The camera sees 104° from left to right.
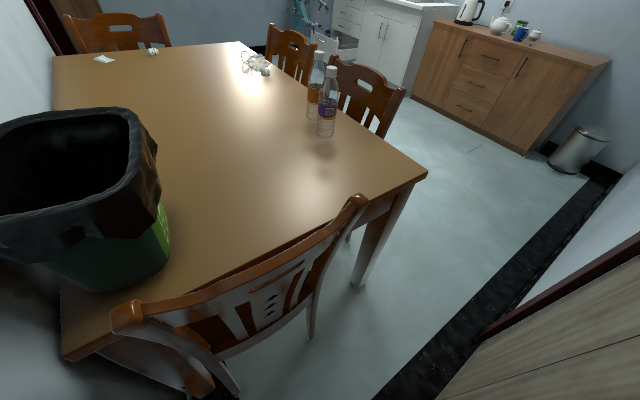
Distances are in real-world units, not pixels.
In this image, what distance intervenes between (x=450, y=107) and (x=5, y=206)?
3176 mm

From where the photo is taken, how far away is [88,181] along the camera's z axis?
489 mm

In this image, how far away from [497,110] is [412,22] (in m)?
1.217

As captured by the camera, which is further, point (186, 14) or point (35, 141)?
point (186, 14)

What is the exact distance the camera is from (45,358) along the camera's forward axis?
358mm

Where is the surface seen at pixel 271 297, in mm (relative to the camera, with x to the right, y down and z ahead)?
(-108, 218, 566)

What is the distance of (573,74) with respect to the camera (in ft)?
6.237

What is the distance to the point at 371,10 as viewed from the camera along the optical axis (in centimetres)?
288.7

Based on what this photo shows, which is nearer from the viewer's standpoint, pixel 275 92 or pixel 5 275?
pixel 5 275

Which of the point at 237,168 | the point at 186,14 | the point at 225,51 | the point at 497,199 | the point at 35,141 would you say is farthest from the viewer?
the point at 186,14

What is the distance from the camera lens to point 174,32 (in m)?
3.145

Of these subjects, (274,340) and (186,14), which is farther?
(186,14)

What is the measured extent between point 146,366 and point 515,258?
1.853 m

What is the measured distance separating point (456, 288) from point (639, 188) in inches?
40.74

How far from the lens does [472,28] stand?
94.87 inches

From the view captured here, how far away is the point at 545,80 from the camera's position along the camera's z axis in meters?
2.039

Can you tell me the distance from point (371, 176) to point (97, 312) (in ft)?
2.193

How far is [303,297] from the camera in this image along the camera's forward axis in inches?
31.62

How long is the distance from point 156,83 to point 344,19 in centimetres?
303.6

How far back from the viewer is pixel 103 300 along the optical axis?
440 mm

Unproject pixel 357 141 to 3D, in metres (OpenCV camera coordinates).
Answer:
(0.130, -0.202, 0.875)

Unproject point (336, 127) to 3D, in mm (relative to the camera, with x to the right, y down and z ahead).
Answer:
(61, -266, 931)

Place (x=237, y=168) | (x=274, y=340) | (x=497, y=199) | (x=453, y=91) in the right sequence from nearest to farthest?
(x=237, y=168)
(x=274, y=340)
(x=497, y=199)
(x=453, y=91)
